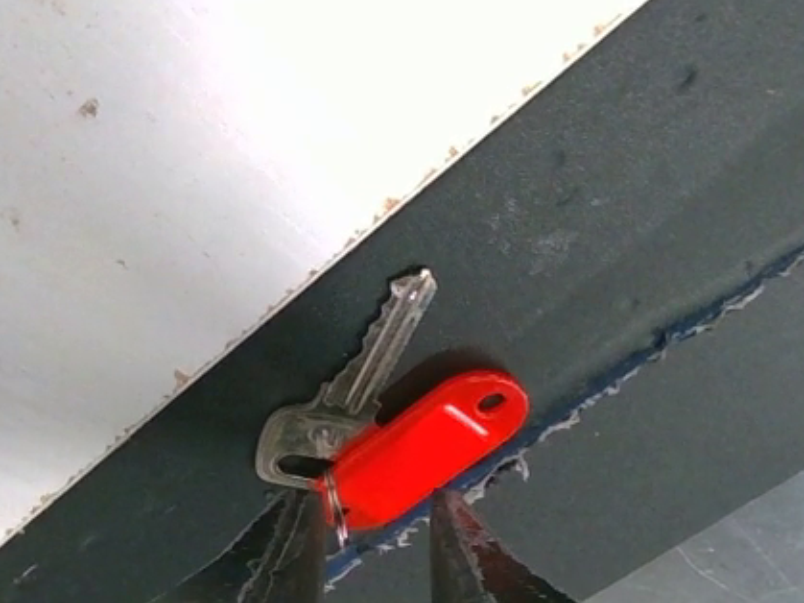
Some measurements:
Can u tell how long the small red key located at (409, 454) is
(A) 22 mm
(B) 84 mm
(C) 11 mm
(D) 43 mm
D
